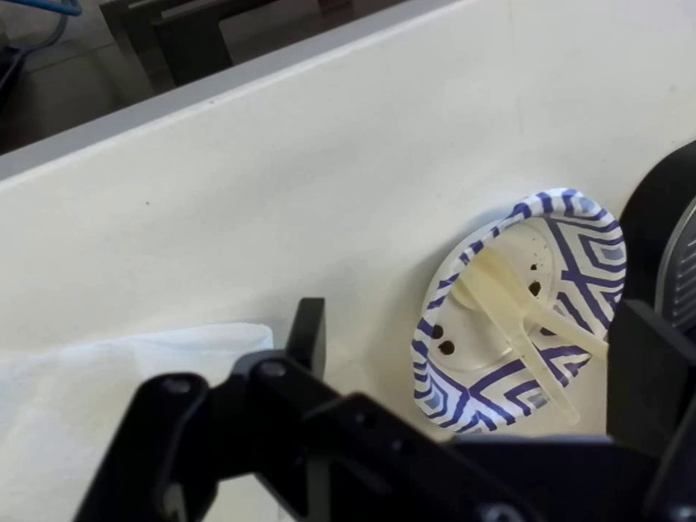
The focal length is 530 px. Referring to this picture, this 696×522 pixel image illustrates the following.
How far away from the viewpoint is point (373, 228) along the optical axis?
0.259 metres

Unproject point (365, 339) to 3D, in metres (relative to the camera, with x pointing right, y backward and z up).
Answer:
(0.009, -0.287, -0.043)

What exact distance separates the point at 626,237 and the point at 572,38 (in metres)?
0.137

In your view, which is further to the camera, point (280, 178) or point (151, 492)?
point (280, 178)

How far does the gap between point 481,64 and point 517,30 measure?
0.024 metres

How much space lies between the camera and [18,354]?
213mm

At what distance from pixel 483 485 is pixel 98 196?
17.9 cm

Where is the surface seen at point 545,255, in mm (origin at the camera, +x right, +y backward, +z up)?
(120, -318, 3)

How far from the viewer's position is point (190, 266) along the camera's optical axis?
0.746 ft

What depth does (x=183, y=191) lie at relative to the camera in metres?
0.214

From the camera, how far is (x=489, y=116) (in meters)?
0.261

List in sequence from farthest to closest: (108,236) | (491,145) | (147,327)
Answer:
(491,145) → (147,327) → (108,236)

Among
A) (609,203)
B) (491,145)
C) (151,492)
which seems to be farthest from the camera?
(609,203)

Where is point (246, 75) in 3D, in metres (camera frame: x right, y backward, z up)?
(-0.041, -0.219, 0.076)

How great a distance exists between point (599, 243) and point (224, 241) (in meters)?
0.202

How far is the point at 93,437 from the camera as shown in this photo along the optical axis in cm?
23.9

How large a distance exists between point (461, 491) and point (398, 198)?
0.197 m

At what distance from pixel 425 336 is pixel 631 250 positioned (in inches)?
6.53

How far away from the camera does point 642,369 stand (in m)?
0.138

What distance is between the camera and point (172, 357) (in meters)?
0.240

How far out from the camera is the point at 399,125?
0.242 m

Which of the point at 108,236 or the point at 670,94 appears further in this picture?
the point at 670,94

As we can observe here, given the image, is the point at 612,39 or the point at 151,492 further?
the point at 612,39
